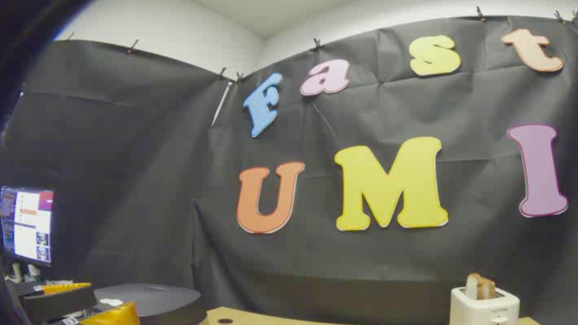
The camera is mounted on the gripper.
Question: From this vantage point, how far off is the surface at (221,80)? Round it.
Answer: The z-distance from the camera to the surface at (221,80) is 169 centimeters.

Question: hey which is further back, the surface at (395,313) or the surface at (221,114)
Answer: Ranking the surface at (395,313) and the surface at (221,114) by depth, the farther comes out as the surface at (221,114).

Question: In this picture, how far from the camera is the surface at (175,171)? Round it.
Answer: In camera coordinates, the surface at (175,171) has a depth of 133 centimeters.

